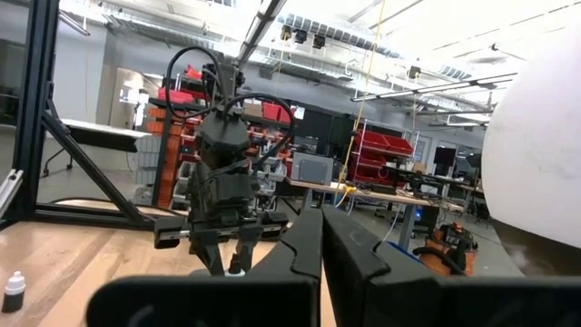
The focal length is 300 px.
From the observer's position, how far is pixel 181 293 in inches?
1.41

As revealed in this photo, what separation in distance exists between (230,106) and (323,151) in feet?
14.049

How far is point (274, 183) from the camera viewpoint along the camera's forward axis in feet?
7.711

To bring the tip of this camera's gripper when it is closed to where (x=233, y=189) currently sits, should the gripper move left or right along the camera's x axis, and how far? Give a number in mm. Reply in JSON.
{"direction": "left", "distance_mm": 86}

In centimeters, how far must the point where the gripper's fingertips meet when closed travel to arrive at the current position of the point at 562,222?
11.5

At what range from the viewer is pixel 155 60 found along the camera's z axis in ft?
15.560

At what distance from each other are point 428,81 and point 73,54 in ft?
18.683

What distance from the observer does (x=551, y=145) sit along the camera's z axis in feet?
0.479

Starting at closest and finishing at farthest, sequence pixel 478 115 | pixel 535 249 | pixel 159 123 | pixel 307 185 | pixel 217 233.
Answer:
pixel 535 249
pixel 217 233
pixel 307 185
pixel 159 123
pixel 478 115

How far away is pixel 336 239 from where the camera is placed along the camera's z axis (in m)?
0.081

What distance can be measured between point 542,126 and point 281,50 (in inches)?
192.61

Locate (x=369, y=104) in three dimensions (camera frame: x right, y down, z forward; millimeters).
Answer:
(1452, -1135, 5478)

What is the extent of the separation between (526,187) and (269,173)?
7.062 feet

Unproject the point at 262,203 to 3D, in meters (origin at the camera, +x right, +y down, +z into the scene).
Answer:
(-0.235, 0.314, 2.377)

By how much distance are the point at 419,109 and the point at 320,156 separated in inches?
150.46

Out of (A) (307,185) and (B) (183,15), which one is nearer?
(A) (307,185)

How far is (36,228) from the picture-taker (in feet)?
1.931

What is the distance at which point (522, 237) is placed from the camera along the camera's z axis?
0.531 feet

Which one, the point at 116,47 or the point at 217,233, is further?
the point at 116,47

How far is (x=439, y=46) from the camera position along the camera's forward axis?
451.0cm

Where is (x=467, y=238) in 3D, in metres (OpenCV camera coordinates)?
(1.545, 0.648, 2.577)

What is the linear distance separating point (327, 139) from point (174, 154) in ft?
9.039

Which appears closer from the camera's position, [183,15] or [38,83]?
[38,83]

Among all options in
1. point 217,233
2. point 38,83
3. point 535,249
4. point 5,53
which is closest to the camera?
point 535,249

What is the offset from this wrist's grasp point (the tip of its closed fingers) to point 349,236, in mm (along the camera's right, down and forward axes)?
(5, 1, -31)

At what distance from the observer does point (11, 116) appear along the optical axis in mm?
3922

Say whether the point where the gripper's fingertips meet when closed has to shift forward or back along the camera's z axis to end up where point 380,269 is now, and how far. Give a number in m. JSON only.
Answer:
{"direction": "back", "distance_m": 0.048}
